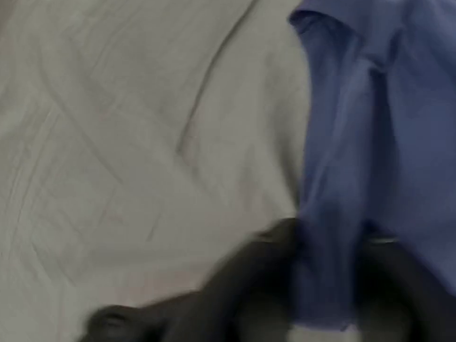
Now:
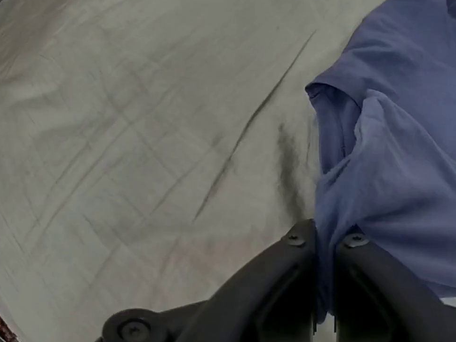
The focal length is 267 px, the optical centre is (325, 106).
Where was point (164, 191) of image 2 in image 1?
[104, 197]
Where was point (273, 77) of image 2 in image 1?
out of view
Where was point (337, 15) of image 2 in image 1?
out of view
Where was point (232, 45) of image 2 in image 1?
out of view
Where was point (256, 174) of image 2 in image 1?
[232, 149]
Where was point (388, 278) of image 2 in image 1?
on the gripper
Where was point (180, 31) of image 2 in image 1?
out of view
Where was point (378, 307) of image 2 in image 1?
on the gripper
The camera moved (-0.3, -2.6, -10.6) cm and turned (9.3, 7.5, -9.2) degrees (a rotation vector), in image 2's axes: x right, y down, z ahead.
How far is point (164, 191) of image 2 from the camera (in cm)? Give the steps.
Same point in image 1: (104, 197)
Lens distortion: too large to triangulate
Depth ≈ 18.5 cm
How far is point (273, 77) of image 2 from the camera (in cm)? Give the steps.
Same point in image 1: out of view, so can't triangulate
Depth ≈ 25.7 cm
